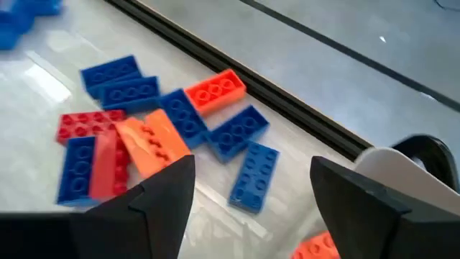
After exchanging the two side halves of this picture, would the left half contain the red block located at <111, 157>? No.
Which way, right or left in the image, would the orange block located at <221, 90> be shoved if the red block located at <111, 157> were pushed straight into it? Right.
